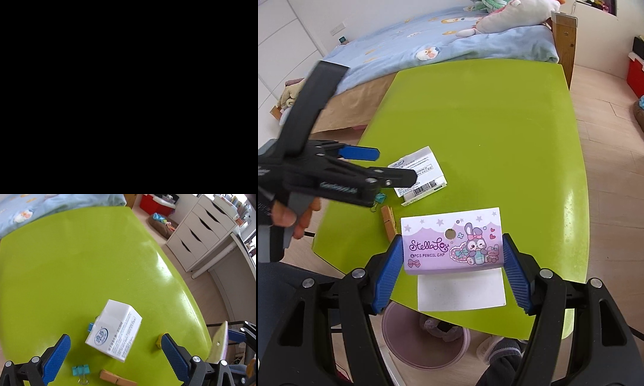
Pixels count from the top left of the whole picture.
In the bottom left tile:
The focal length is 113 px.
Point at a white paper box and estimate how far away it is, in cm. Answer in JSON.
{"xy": [114, 340], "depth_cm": 11.9}
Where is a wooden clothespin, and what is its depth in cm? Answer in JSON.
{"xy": [117, 379], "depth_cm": 13.9}
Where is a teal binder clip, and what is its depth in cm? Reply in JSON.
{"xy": [80, 371], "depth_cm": 13.6}
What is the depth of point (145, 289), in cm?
21.3
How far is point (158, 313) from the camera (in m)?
0.20
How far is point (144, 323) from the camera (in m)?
0.19
